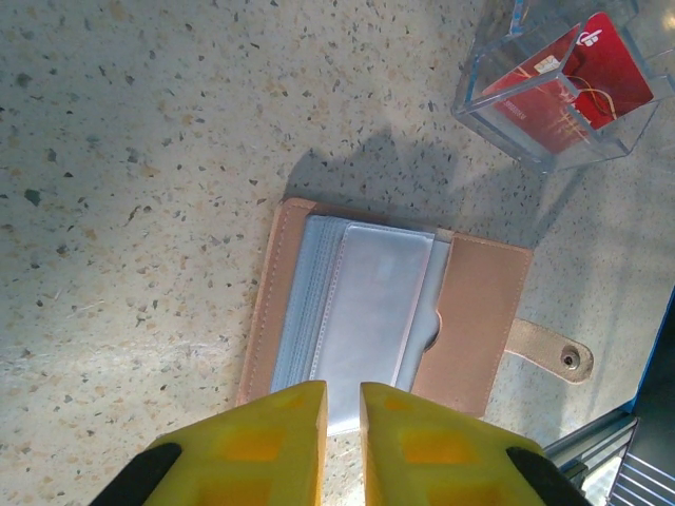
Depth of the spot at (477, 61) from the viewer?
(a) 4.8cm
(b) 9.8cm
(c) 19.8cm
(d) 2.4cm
(c)
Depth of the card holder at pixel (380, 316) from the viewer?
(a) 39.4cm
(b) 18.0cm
(b)
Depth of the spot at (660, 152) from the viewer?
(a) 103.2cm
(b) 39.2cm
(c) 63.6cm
(b)
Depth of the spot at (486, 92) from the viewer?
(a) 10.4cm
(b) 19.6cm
(b)
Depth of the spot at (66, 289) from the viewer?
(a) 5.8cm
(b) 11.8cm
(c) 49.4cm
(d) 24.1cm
(b)
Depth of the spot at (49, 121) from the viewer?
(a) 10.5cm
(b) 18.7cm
(a)
